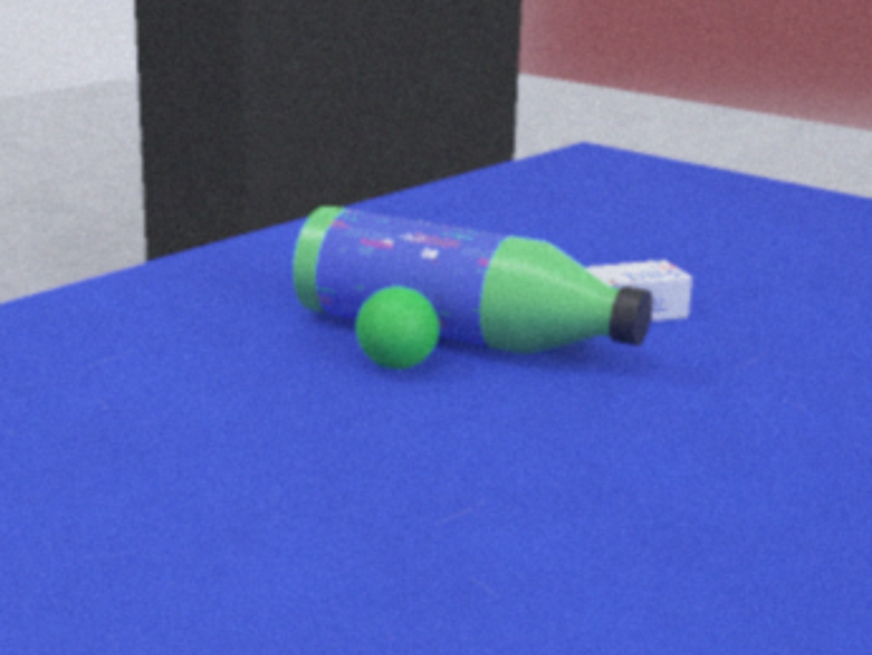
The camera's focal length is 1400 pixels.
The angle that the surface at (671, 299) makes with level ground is 90 deg.
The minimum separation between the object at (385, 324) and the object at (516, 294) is 0.5 cm.
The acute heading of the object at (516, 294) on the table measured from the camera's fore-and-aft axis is 64 deg.
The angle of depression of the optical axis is 21 deg.
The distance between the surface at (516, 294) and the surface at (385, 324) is 7.1 cm.
